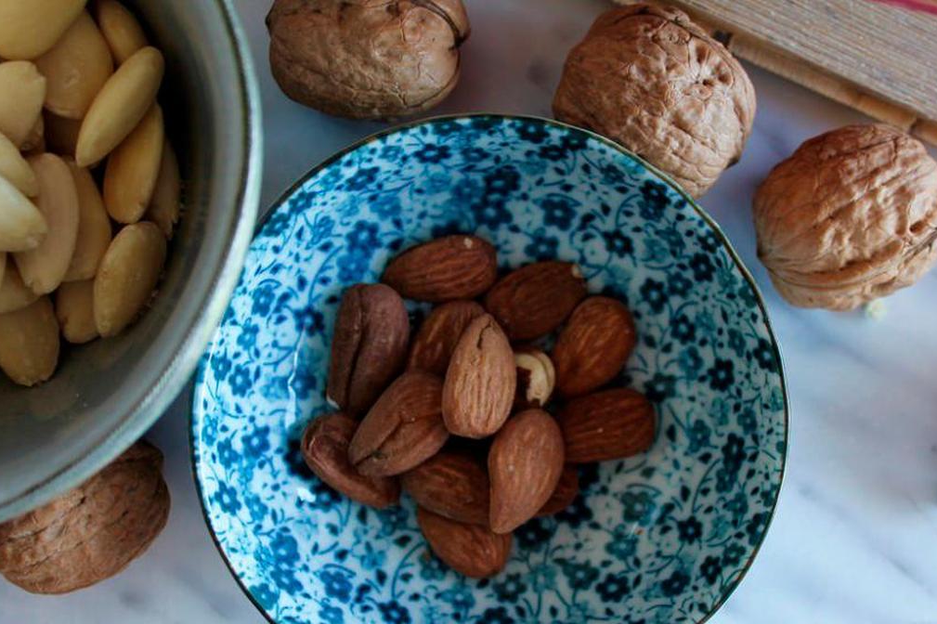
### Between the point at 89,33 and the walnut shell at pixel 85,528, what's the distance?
~93 millimeters.

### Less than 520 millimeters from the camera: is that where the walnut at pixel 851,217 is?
Yes.

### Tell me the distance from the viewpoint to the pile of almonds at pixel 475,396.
~313 millimeters.

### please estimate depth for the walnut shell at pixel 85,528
~312 millimeters.

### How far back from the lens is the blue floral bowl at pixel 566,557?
~333 millimeters.

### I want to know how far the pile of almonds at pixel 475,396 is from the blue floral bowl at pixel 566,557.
~43 millimeters.

